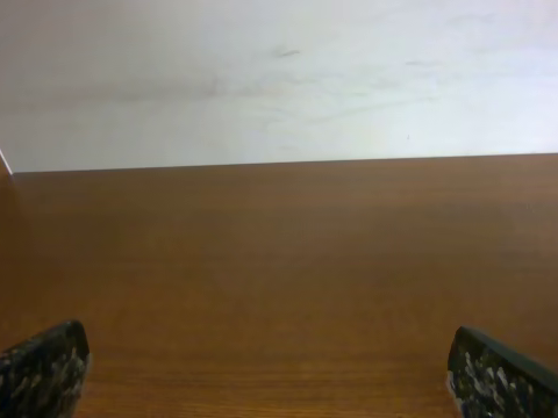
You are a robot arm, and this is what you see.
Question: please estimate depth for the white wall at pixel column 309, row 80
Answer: ~22.1 inches

